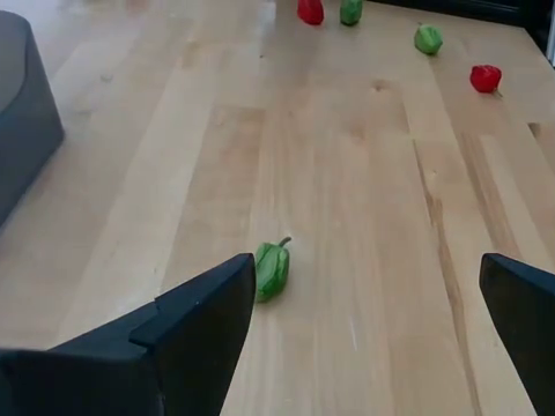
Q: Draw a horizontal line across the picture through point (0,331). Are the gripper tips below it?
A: No.
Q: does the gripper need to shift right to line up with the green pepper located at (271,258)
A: no
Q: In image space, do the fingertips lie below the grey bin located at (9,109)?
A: Yes.
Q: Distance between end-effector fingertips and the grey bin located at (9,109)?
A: Roughly 25.0 cm.
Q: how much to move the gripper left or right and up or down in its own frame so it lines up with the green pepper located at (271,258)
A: Go 5.0 cm to the left and 4.9 cm down.
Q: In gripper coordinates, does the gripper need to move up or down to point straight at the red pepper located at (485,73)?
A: In gripper coordinates, the vertical direction toward the red pepper located at (485,73) is up.
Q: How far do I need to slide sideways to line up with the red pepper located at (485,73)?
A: Approximately 16.0 cm to the right.
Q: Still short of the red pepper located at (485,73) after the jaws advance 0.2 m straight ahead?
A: yes
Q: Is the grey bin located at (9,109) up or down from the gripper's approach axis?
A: For pointing at the grey bin located at (9,109), the required vertical shift in the gripper frame is up.
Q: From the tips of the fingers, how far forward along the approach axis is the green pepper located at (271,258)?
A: Roughly 10.9 cm ahead of the tips.
